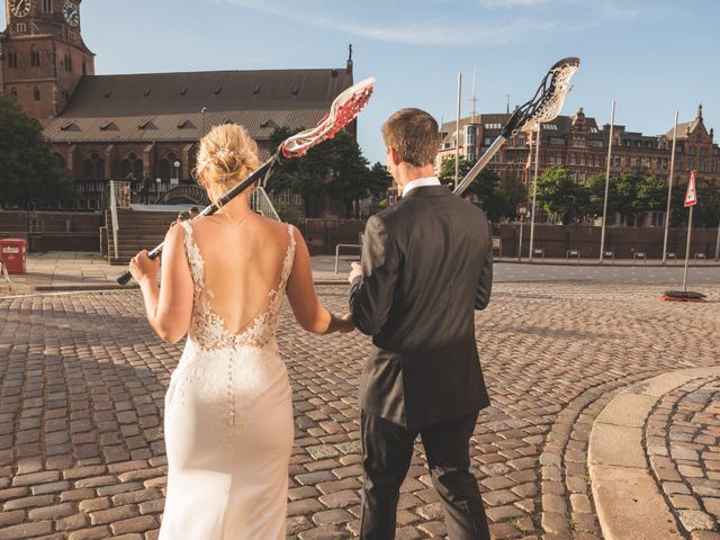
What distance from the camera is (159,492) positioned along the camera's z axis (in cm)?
358

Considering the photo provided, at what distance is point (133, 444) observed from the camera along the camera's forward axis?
4.31m

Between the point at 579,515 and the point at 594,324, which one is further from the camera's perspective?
the point at 594,324

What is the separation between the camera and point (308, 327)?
2.48m

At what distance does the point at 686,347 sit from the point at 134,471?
7.72 metres

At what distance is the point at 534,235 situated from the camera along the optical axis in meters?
45.8

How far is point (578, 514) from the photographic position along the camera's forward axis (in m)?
3.37

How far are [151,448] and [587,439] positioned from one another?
328 centimetres

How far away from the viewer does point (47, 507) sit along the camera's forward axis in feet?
11.0

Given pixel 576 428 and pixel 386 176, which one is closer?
pixel 576 428

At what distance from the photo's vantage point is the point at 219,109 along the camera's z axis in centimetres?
6712

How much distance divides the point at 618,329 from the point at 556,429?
5877 millimetres

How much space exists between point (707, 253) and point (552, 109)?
53954 mm

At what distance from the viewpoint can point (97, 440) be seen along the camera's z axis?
439 cm

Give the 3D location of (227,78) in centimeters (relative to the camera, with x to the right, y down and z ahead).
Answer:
(-1560, -2263, 6988)

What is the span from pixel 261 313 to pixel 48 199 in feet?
179

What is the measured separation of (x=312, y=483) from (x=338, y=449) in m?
0.58

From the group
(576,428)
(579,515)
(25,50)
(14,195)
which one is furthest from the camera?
(25,50)

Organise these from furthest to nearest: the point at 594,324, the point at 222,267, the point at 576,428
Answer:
the point at 594,324 > the point at 576,428 > the point at 222,267

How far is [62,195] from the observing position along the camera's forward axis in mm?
50594

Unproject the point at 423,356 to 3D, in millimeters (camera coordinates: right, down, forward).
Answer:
(249, 337, 2320)

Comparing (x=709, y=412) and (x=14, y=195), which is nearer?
(x=709, y=412)

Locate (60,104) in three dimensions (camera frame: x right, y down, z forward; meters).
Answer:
(-33.22, -18.39, 65.62)
